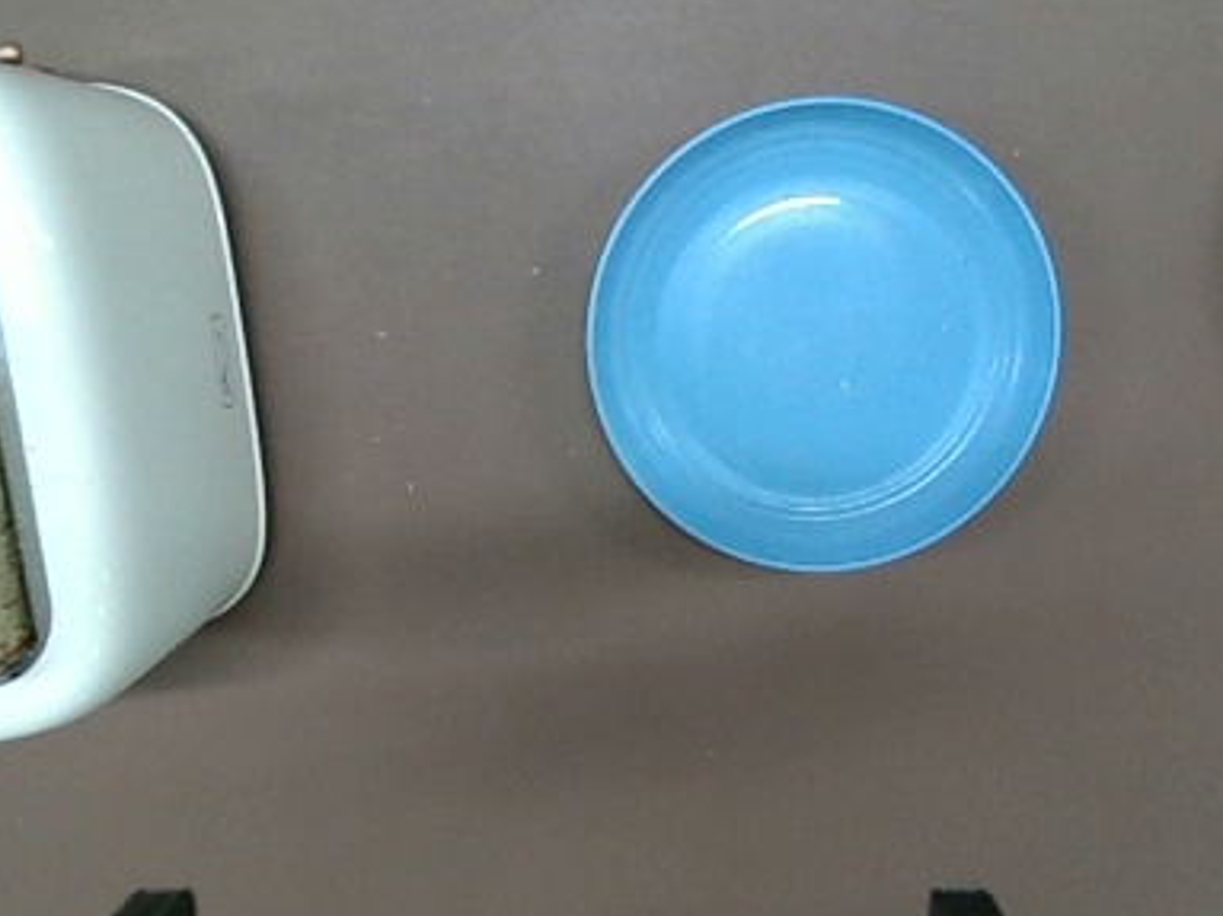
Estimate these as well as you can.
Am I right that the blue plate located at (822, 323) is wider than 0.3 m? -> no
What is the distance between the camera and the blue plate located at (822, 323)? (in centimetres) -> 53.3 cm
